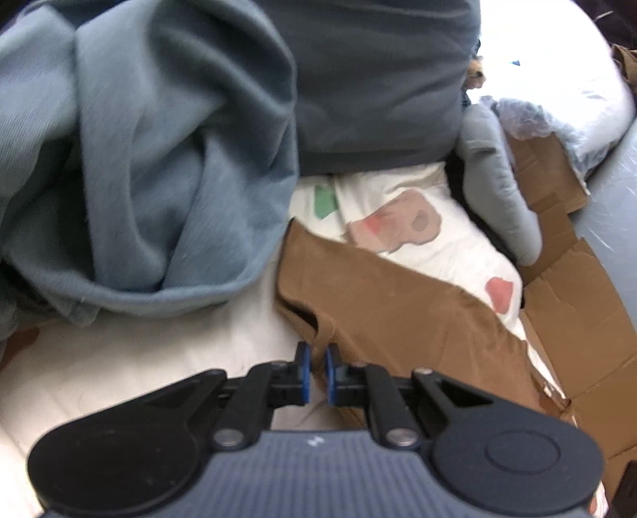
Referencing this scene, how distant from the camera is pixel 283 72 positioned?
0.174 metres

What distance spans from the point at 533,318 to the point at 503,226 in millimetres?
288

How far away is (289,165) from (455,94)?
0.289 meters

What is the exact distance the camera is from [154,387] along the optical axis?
0.451 ft

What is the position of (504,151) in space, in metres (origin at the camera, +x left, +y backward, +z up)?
(-0.282, -0.347, 0.176)

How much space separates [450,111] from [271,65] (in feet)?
0.921

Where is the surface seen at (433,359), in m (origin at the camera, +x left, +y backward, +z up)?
(-0.103, -0.233, -0.079)

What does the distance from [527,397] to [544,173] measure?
0.433 meters

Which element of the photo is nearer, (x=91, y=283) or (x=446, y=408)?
(x=446, y=408)

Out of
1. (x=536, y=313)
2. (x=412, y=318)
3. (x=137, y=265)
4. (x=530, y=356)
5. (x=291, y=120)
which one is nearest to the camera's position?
(x=137, y=265)

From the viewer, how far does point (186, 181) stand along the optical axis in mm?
151

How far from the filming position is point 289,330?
0.683ft

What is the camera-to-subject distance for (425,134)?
326 millimetres

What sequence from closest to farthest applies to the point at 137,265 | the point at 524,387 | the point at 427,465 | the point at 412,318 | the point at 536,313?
1. the point at 427,465
2. the point at 137,265
3. the point at 412,318
4. the point at 524,387
5. the point at 536,313

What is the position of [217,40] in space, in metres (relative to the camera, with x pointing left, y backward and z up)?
(0.063, -0.135, 0.145)

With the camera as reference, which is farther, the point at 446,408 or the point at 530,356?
the point at 530,356

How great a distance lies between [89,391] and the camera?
11.3cm

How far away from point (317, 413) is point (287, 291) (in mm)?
93

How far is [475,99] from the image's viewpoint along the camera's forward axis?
462 millimetres

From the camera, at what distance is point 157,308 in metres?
0.136

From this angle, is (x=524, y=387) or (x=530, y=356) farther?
(x=530, y=356)

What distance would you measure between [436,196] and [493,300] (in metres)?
0.161

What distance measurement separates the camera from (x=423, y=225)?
33.7cm
